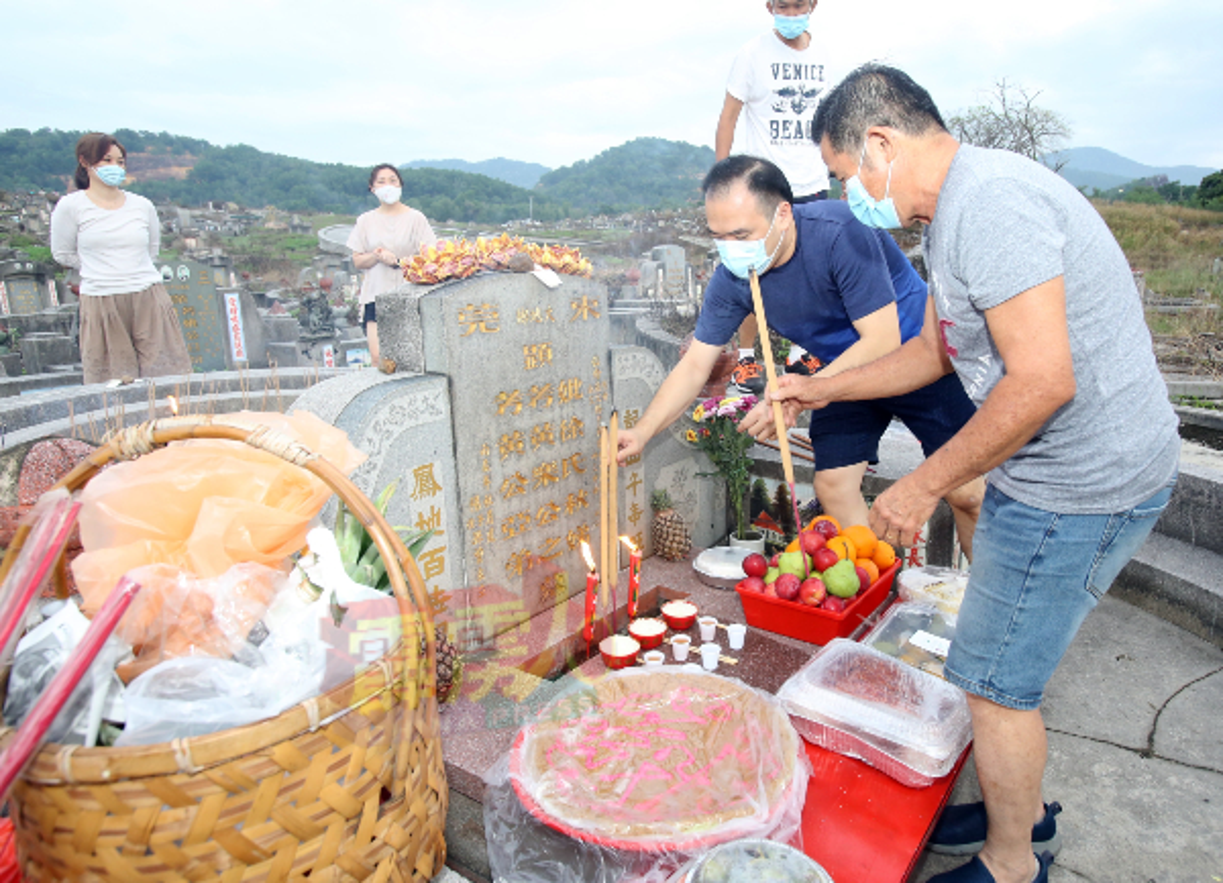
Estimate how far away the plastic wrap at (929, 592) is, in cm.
335.4
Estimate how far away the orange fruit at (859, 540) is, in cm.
339.5
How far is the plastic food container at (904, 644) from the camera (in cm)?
298.5
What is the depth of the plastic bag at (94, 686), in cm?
126.1
